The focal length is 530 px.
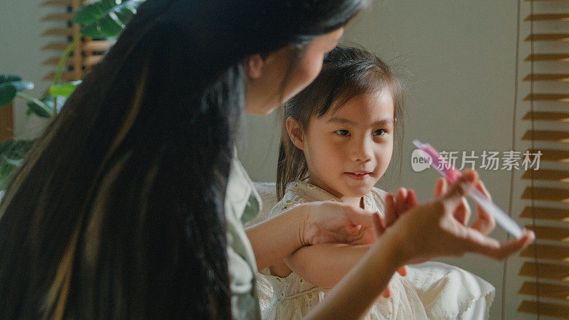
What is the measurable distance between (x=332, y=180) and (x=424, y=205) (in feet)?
1.73

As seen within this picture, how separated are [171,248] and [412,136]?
5.60 feet

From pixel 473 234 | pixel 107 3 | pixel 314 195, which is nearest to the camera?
pixel 473 234

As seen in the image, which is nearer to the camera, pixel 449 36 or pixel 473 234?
pixel 473 234

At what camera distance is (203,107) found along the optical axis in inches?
19.0

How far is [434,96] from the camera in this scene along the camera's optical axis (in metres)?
2.01

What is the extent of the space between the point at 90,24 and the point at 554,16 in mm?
1544

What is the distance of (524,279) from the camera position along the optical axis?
195cm

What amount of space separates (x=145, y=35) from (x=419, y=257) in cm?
33

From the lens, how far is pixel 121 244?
473 millimetres

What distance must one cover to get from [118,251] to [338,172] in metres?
0.58

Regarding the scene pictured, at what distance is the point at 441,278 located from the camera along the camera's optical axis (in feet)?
4.23

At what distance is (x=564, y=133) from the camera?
184 centimetres

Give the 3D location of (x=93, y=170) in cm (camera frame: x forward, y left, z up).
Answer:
(49, 18, -1)

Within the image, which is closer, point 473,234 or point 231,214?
point 473,234

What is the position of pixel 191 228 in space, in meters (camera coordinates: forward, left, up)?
(0.47, 0.08, -0.06)

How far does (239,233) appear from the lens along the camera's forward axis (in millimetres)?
563

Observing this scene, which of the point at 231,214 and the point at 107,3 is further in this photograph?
the point at 107,3

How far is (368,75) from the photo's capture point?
3.41 feet

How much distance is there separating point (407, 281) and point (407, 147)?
0.99 meters

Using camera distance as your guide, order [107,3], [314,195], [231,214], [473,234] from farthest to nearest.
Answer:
[107,3] → [314,195] → [231,214] → [473,234]

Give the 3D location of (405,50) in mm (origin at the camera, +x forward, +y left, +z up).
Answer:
(2020, -463, 417)

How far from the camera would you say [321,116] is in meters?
1.02
